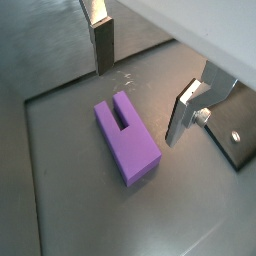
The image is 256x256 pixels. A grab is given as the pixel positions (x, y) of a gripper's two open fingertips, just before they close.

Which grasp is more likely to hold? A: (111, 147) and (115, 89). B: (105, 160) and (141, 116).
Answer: B

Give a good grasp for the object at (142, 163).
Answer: [[101, 152], [146, 123]]

